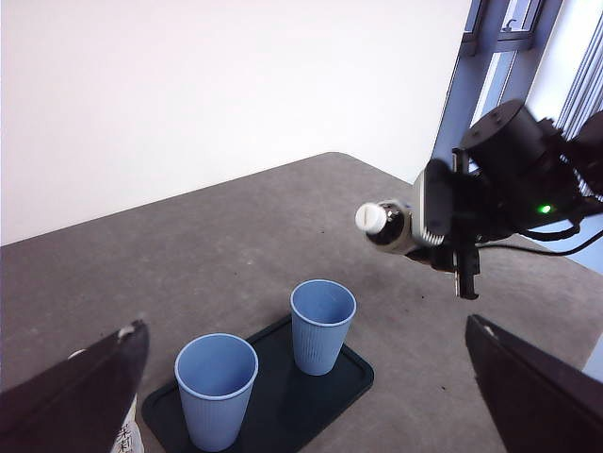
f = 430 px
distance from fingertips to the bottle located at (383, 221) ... 0.312 metres
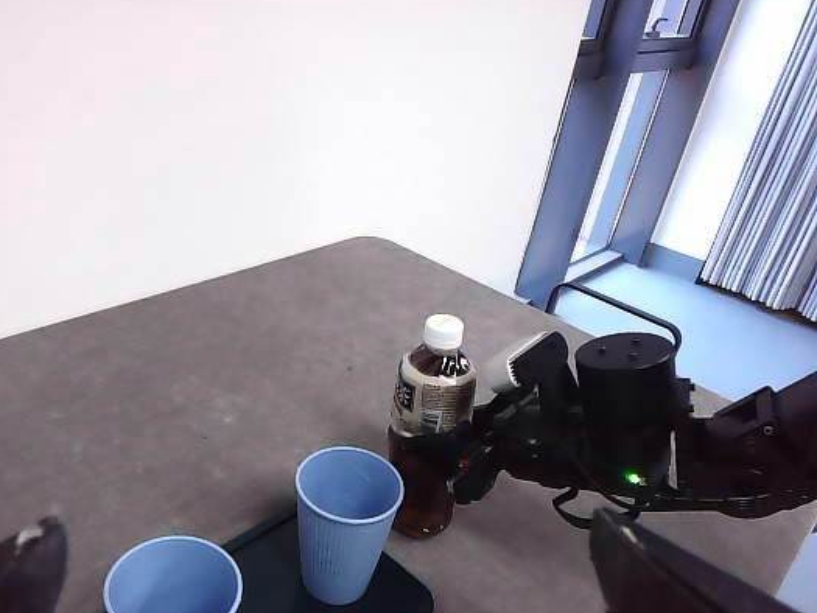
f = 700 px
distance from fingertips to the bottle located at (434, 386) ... 0.442 metres
